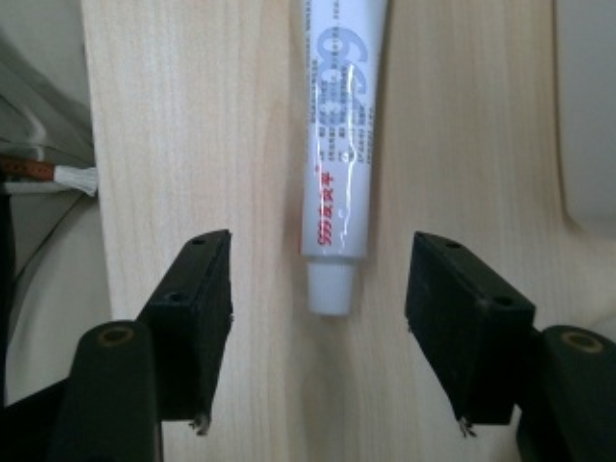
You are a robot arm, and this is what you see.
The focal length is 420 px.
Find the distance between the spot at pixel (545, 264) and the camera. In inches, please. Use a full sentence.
The spot at pixel (545, 264) has a depth from the camera of 5.8 in.

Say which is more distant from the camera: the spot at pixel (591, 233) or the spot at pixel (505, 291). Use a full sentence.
From the camera's viewpoint, the farther of the spot at pixel (591, 233) and the spot at pixel (505, 291) is the spot at pixel (591, 233).

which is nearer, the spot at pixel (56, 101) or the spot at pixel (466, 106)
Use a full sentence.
Between the spot at pixel (56, 101) and the spot at pixel (466, 106), the lens is nearest to the spot at pixel (466, 106).

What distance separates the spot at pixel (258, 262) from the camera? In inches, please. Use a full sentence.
The scene depth at the spot at pixel (258, 262) is 5.8 in.

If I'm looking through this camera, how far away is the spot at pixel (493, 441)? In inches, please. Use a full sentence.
Looking through the camera, the spot at pixel (493, 441) is about 5.6 in away.

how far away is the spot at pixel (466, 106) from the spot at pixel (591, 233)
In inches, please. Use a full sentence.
Taking depth into account, the spot at pixel (591, 233) and the spot at pixel (466, 106) are 2.3 in apart.

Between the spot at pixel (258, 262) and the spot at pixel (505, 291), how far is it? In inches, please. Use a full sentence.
In the real scene, the spot at pixel (505, 291) and the spot at pixel (258, 262) are separated by 3.5 in, point to point.

